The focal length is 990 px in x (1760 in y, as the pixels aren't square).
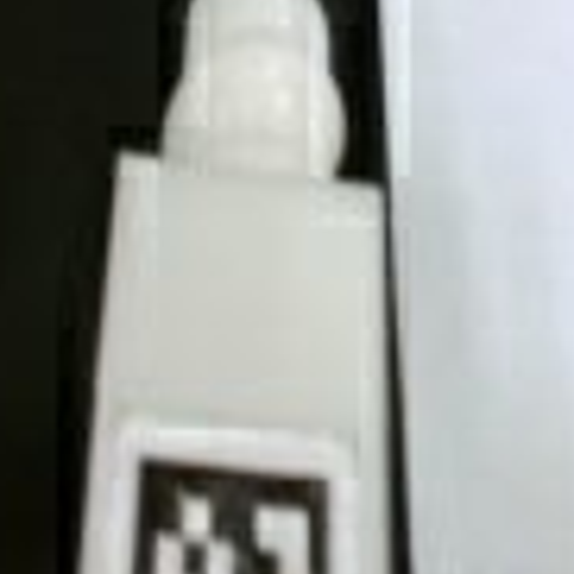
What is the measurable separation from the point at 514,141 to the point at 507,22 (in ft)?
0.051

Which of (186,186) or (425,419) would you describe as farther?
(425,419)

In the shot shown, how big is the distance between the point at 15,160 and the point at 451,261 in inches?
2.61

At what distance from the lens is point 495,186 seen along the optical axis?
157mm

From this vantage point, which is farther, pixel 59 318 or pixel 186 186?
pixel 59 318

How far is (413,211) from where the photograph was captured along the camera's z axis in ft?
0.505

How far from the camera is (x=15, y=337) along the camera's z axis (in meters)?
0.141

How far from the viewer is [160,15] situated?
0.163 m

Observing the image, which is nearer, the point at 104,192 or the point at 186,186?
the point at 186,186

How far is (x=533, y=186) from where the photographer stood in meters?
0.157

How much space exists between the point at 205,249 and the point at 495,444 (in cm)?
5.1

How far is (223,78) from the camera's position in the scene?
0.128m

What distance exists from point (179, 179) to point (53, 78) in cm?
5.0

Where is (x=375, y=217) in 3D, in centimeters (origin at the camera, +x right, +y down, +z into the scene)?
(1.0, -0.5, 11.5)

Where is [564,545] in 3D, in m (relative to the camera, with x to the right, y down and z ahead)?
(0.038, 0.020, 0.136)

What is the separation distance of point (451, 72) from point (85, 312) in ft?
0.209

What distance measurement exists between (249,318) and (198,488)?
13 millimetres

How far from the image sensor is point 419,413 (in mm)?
142

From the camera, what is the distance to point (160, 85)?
15.8 centimetres

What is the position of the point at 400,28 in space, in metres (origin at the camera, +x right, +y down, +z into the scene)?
(0.019, -0.025, 0.167)

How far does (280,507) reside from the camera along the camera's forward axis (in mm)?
101
